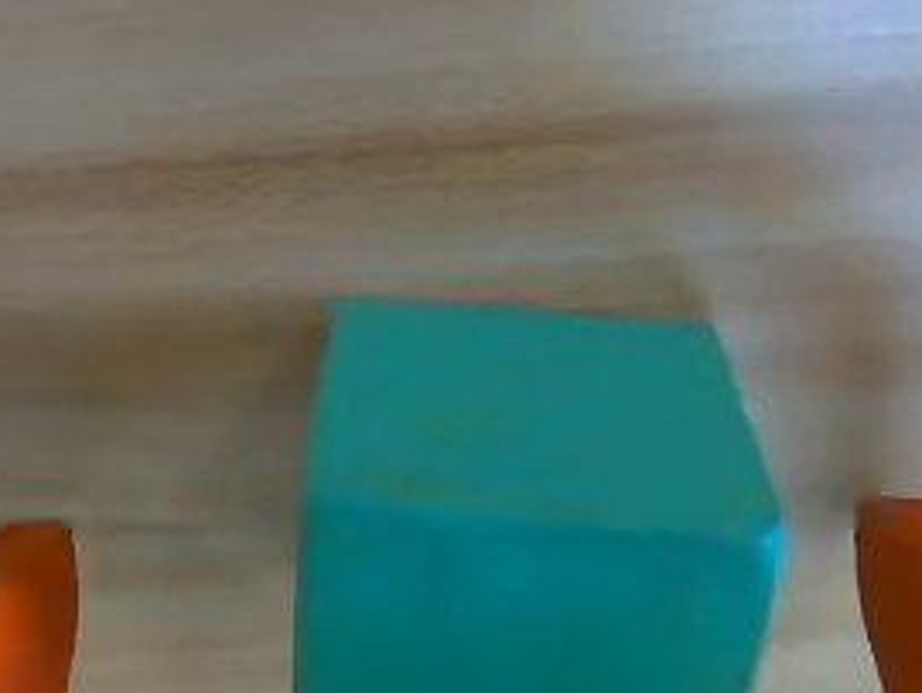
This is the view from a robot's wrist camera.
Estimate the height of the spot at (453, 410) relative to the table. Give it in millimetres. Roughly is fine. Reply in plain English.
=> It's 24 millimeters up.
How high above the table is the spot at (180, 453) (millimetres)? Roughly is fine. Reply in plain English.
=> It's 0 millimeters up.
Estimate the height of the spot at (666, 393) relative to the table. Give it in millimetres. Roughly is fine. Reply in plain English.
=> It's 17 millimeters up.
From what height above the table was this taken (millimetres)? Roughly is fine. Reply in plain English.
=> It's 130 millimeters up.
